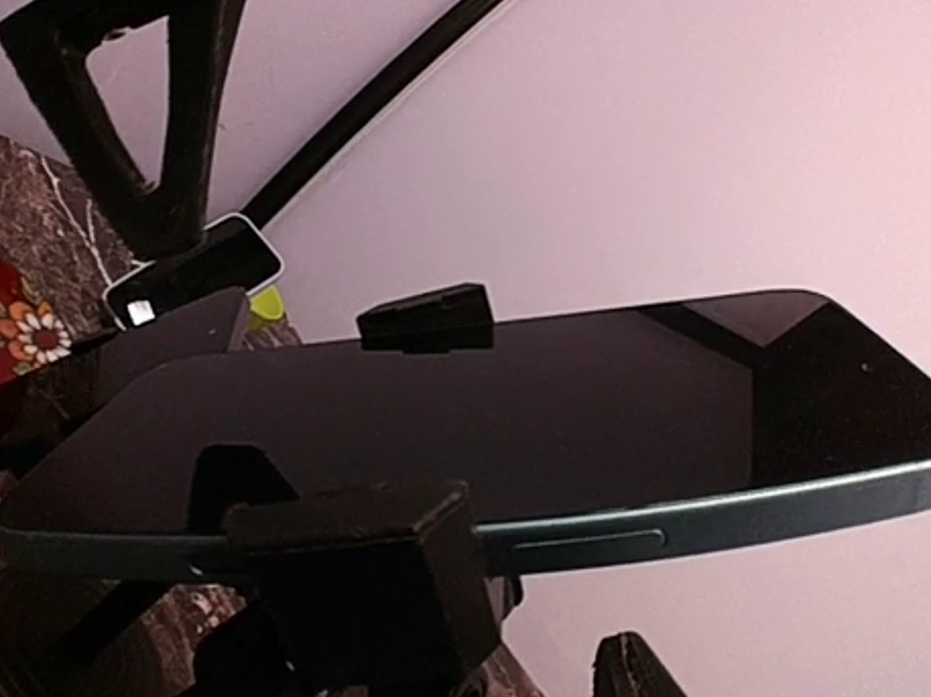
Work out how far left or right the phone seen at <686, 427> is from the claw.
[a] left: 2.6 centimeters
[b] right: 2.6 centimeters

b

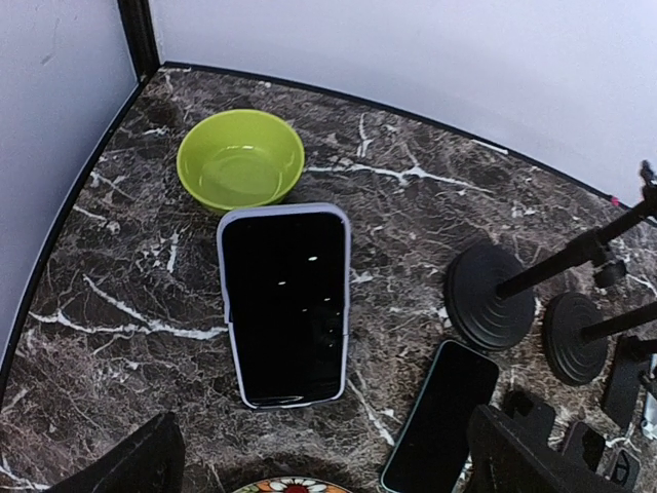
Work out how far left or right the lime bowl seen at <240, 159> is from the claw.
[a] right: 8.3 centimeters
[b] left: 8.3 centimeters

b

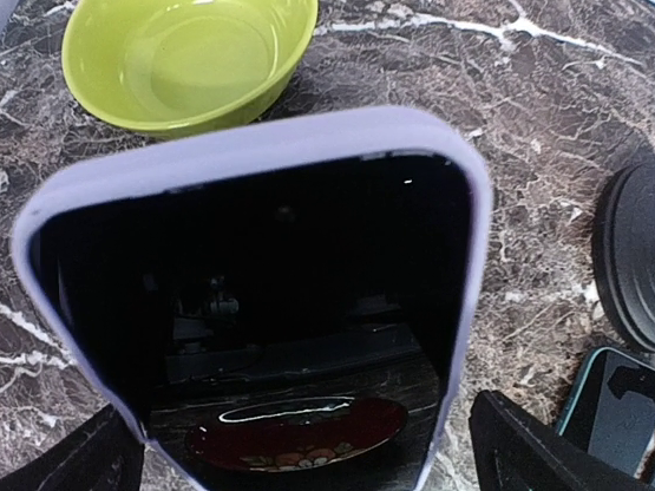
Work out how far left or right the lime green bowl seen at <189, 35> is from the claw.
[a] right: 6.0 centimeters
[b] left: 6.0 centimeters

b

